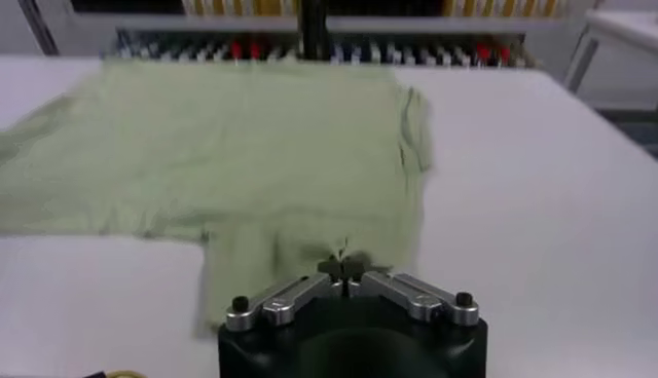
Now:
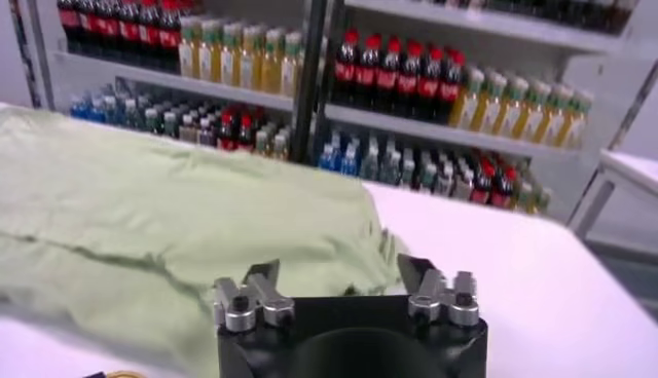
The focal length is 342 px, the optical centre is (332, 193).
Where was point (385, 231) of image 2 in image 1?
[406, 93]
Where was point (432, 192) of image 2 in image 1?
hidden
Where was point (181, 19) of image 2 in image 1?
out of view
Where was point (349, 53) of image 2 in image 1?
out of view
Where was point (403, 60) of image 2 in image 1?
out of view
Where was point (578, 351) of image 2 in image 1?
[540, 139]
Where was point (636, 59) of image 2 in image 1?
out of view
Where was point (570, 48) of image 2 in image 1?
out of view
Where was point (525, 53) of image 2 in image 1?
out of view
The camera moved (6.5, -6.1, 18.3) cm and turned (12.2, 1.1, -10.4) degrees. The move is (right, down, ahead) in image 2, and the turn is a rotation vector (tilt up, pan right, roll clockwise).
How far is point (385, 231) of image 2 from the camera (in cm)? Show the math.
Same point in image 1: (406, 93)
Lens distortion: small
Without the rotation = (406, 93) rotated by (-12.2, -1.1, 10.4) degrees = (407, 182)
Disparity in y = 182 - 231 = -49 px
Pixels from centre = 182 - 193 = -11 px
Depth = (focal length * move down - pixels from centre * move ahead) / disparity = (342 * (-6.1) - (-11) * 18.3) / (-49) = (-2086.2 - (-201.3)) / (-49) = -1884.9 / (-49) = 38.5 cm
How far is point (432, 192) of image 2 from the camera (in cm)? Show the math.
Same point in image 1: hidden, so can't triangulate
Depth: about 126.5 cm
